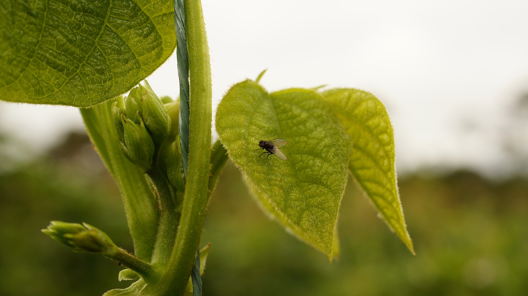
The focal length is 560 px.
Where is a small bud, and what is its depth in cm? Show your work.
Location: (81, 238)
Endpoints: (43, 229), (118, 249)
Apparent size = sqrt((118 - 43)**2 + (249 - 229)**2) = 78 px
True size ~ 1.1 cm
Depth = focal length * true size / apparent size = 560 * 1.1 / 78 = 7.9 cm
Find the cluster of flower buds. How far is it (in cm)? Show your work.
Location: (150, 131)
Endpoints: (130, 92), (181, 190)
Apparent size = sqrt((181 - 130)**2 + (190 - 92)**2) = 110 px
True size ~ 2.0 cm
Depth = focal length * true size / apparent size = 560 * 2.0 / 110 = 10.2 cm
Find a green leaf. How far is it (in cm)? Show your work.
Location: (305, 154)
Endpoints: (246, 81), (336, 243)
Apparent size = sqrt((336 - 246)**2 + (243 - 81)**2) = 185 px
True size ~ 3.2 cm
Depth = focal length * true size / apparent size = 560 * 3.2 / 185 = 9.7 cm
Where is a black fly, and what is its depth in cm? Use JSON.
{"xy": [273, 147], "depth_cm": 10.0}
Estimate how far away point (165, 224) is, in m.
0.097
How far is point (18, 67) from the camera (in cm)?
9.3
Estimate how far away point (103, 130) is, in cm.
10.5
